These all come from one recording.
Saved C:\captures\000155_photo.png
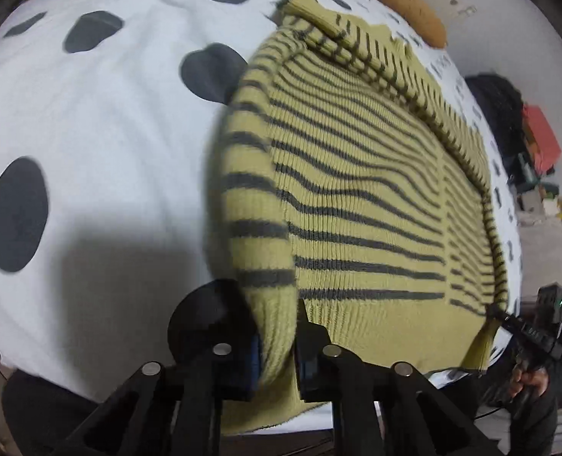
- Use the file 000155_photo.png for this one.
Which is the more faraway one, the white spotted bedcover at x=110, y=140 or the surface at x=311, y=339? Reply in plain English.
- It would be the white spotted bedcover at x=110, y=140.
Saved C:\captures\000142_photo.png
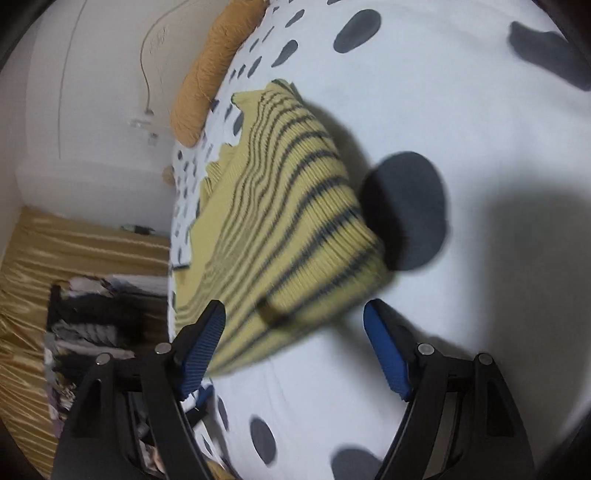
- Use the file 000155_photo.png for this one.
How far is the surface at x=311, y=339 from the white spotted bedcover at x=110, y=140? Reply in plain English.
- About 15.9 cm apart.
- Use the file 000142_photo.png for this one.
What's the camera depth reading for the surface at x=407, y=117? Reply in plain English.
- That's 9.4 cm.
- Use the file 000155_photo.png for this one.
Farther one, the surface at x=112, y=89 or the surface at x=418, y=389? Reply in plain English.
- It would be the surface at x=112, y=89.
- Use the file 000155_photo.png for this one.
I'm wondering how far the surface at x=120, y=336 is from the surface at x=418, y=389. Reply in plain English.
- It's about 14.1 cm.
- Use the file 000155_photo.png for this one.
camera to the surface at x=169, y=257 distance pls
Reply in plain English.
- I'd say 12.0 cm.
